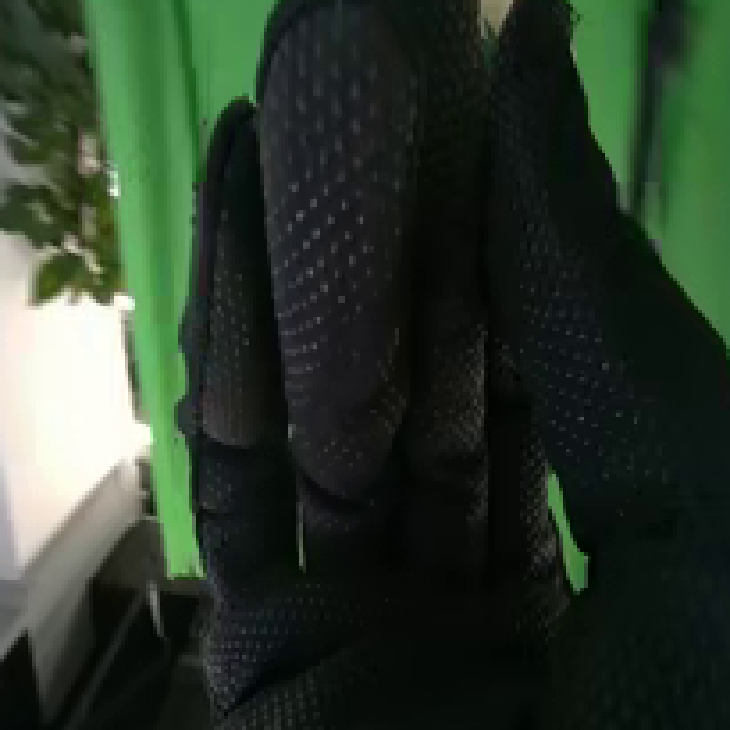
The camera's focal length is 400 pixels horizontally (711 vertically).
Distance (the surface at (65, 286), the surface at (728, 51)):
3.2 metres
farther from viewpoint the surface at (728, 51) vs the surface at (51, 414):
the surface at (51, 414)
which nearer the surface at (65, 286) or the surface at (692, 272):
the surface at (692, 272)
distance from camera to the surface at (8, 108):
2.3 metres
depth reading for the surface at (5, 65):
2.3 metres
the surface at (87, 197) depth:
2.6 metres
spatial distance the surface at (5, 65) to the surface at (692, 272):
3.2 metres
